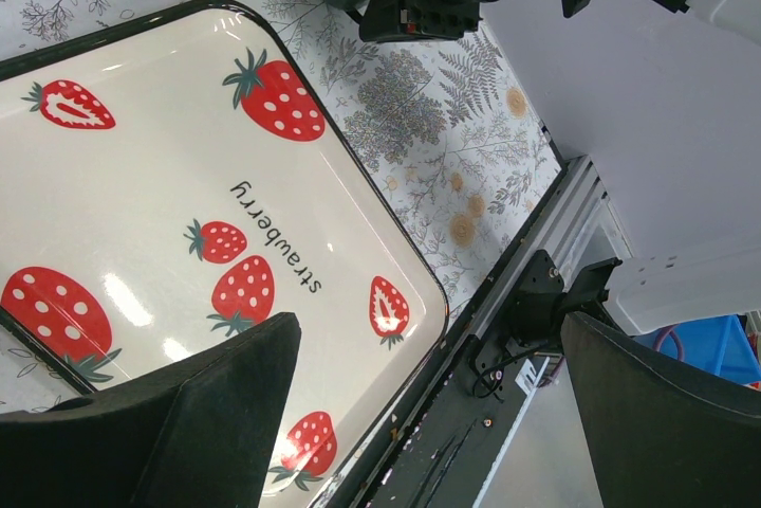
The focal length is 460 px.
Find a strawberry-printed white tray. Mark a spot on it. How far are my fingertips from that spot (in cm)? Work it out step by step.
Where the fingertips would meet: at (433, 316), depth ≈ 14.9 cm
Strawberry-printed white tray: at (192, 216), depth ≈ 33.2 cm
Forward = object depth - fingertip depth = 33.2 - 14.9 = 18.3 cm
Right of the fingertips ≈ -17.9 cm
Down from the fingertips ≈ -5.0 cm
Straight-line distance = √(forward² + right² + down²) = √(18.3² + (-17.9)² + (-5.0)²) = 26.1 cm
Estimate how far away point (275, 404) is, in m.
0.13
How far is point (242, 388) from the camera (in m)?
0.10
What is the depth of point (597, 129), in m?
0.69
